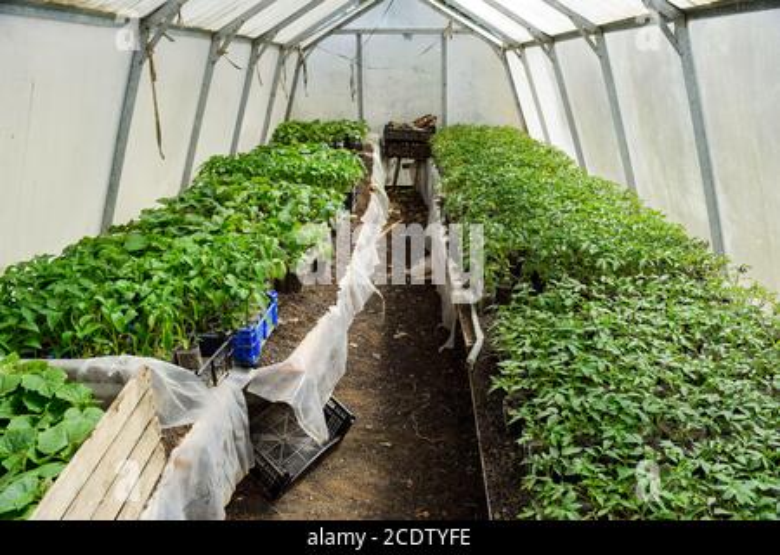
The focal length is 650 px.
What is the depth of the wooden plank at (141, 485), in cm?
292.2
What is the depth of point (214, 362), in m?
3.861
